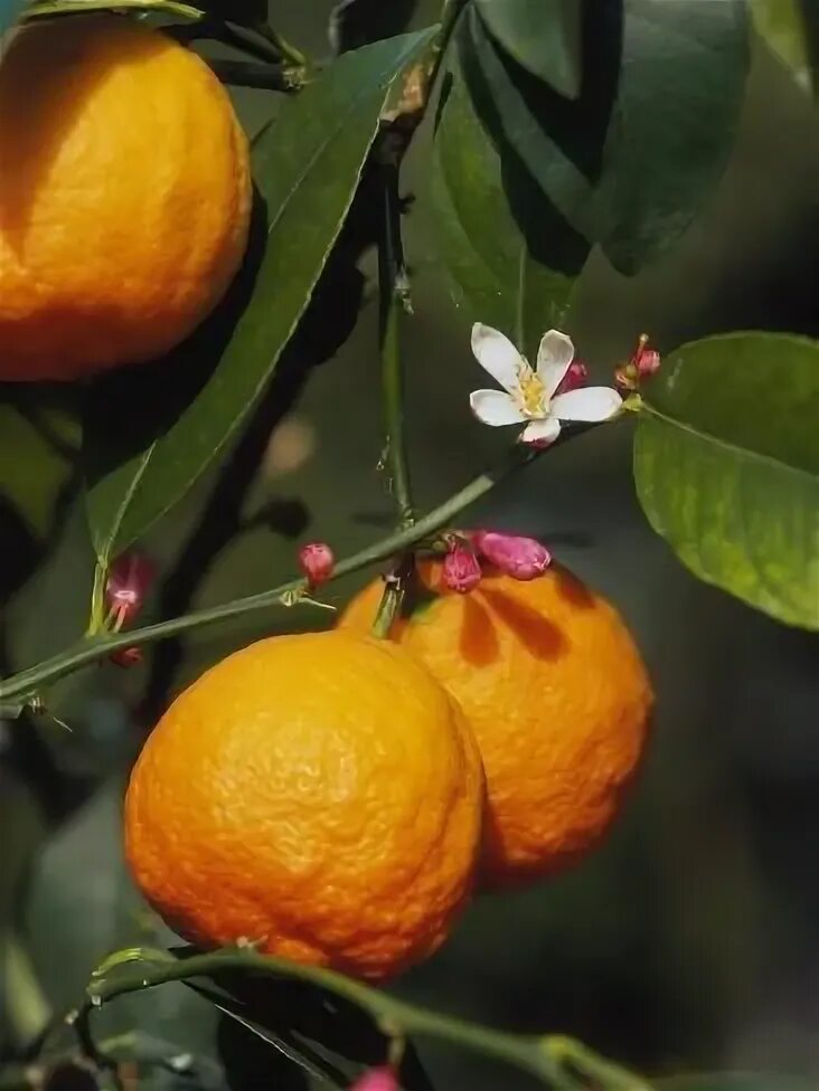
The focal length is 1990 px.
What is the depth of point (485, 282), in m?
0.34
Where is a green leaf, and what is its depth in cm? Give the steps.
Position in the image: (256, 307)
Endpoints: (100, 558), (408, 35)
Span in pixels = sqrt((408 - 100)^2 + (558 - 35)^2) = 607 px
Physical span: about 10.2 cm
Depth = focal length * physical span / span in pixels = 1990 * 10.2 / 607 = 33.4 cm
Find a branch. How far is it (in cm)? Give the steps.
Position in the image: (392, 335)
Endpoints: (385, 141), (402, 523)
Span in pixels = sqrt((402 - 385)^2 + (523 - 141)^2) = 382 px
Physical span: about 6.7 cm
Depth = focal length * physical span / span in pixels = 1990 * 6.7 / 382 = 34.9 cm
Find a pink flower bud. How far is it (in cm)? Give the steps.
Position in the image: (514, 553)
Endpoints: (473, 538), (547, 567)
Span in pixels = sqrt((547 - 473)^2 + (567 - 538)^2) = 79 px
Physical span: about 1.3 cm
Depth = focal length * physical span / span in pixels = 1990 * 1.3 / 79 = 32.7 cm
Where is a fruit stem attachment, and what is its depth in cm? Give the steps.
Position in the image: (394, 596)
Endpoints: (378, 636), (411, 550)
Span in pixels = sqrt((411 - 378)^2 + (636 - 550)^2) = 92 px
Physical span: about 1.5 cm
Depth = focal length * physical span / span in pixels = 1990 * 1.5 / 92 = 32.4 cm
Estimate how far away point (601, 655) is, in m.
0.33
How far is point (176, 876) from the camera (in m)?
0.30
